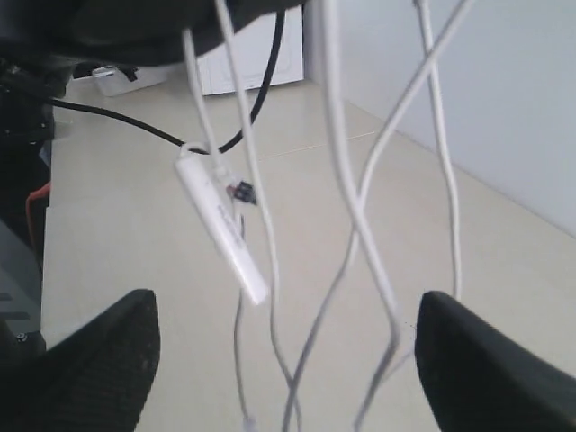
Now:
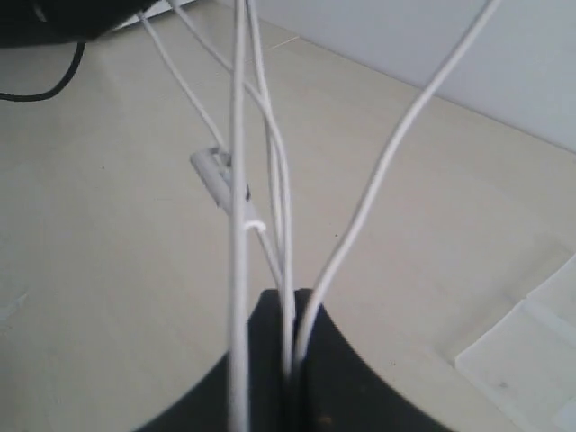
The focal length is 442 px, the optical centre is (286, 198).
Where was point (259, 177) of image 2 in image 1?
[339, 249]
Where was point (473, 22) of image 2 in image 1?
out of view
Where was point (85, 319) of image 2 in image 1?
hidden
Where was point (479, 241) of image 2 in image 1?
[561, 368]
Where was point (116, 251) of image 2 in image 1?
[194, 286]
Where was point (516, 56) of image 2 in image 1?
out of view
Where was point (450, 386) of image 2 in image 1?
out of view
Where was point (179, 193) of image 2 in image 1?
[261, 246]
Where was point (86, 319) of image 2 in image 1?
hidden
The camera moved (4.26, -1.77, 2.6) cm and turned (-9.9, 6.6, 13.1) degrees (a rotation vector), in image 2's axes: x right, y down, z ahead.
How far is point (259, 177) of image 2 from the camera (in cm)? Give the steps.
Match in image 1: (339, 249)
Lens distortion: small
Corrected for the turn = (339, 249) rotated by (9.9, -6.6, -13.1) degrees = (289, 165)
Parallax in x = 289 - 259 = 30 px
Pixels from centre = 289 - 286 = 3 px
Depth = (focal length * move right - pixels from centre * move ahead) / parallax = (442 * 4.26 - 3 * 2.6) / 30 = (1882.92 - 7.8) / 30 = 1875.12 / 30 = 62.5 cm
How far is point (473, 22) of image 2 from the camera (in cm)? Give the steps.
Match in image 1: out of view, so can't triangulate
Estimated depth ≈ 56.9 cm
